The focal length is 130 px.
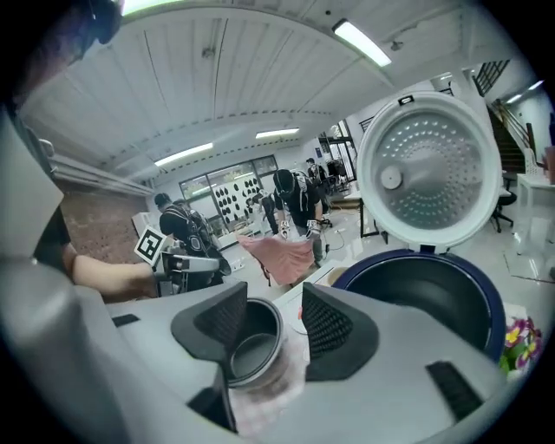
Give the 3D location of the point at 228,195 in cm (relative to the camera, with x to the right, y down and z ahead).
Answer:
(-166.6, -83.6, 430.2)

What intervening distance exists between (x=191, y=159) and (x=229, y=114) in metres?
2.051

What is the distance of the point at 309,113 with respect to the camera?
2.919 meters

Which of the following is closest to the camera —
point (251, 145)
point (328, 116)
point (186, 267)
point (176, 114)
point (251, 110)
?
point (186, 267)

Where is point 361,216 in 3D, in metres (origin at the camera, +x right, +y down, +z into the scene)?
(1.339, -0.055, 1.867)

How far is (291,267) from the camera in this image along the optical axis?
124.4 cm

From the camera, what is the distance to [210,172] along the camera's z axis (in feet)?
12.809

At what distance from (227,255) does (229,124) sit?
3.215 meters

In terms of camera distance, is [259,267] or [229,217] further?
[229,217]

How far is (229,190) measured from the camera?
4.296 meters

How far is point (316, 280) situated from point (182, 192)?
4.578 metres

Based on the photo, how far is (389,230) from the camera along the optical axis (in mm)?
222

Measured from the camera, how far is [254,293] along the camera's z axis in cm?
169.4

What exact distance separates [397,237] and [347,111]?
14.626 feet

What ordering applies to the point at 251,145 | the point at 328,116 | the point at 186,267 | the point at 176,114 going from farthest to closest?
the point at 251,145
the point at 328,116
the point at 176,114
the point at 186,267

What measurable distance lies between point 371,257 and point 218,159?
4733mm

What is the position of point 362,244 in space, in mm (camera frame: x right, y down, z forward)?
(1343, 380, 1809)

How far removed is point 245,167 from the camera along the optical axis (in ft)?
14.567

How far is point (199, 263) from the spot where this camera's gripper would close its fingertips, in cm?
20.2

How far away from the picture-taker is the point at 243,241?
4.225 ft

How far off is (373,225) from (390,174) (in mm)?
2484

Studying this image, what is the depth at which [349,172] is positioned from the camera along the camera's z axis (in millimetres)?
5830

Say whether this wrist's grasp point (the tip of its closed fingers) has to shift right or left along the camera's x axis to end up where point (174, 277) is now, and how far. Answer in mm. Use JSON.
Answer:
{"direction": "left", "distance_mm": 213}

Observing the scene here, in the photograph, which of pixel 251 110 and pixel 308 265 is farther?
pixel 251 110

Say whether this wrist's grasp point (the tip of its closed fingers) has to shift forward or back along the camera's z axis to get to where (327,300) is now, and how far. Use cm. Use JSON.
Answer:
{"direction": "back", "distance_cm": 3.2}

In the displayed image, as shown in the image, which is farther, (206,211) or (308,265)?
(206,211)

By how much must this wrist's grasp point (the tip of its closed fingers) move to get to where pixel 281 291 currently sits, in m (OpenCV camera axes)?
(0.065, 0.882, 1.461)
